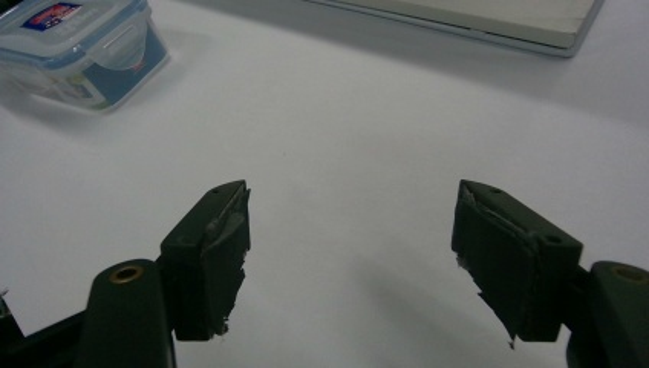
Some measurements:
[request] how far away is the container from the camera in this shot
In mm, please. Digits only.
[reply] 210
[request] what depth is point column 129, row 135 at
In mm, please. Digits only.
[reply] 229
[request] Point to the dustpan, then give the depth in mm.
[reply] No dustpan in this image.
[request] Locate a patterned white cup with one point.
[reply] No patterned white cup in view.
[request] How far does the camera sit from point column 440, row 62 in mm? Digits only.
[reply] 223
